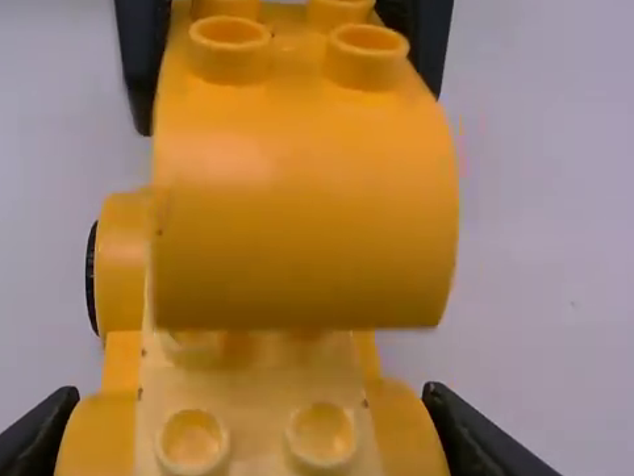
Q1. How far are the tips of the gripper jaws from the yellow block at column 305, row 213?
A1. Close to 2.2 in.

